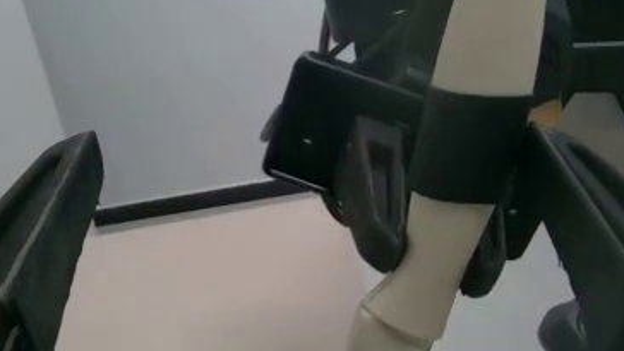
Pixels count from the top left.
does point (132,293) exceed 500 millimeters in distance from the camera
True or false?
True.
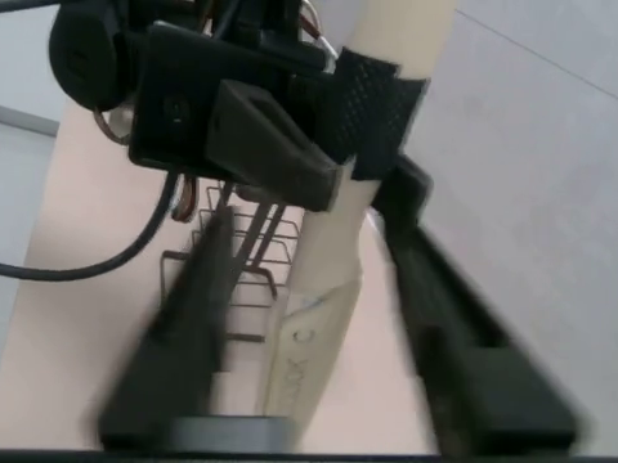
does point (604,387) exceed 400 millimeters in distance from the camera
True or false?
True.
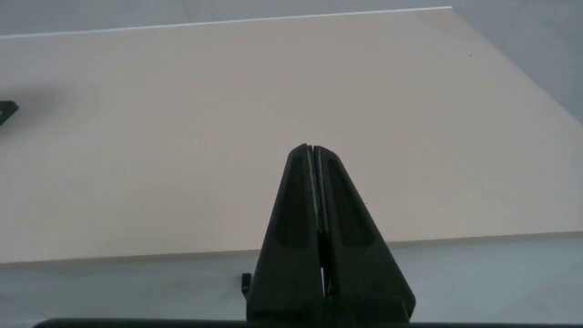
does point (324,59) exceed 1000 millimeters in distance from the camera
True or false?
False.
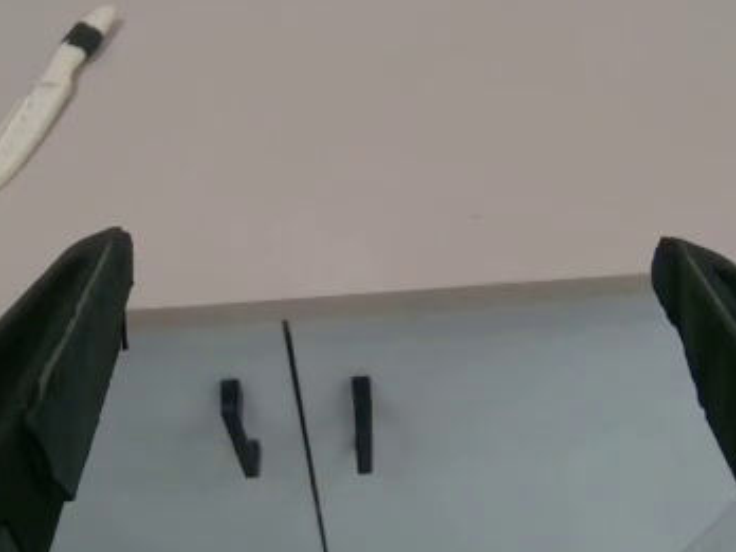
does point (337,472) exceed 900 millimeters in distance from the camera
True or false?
False.
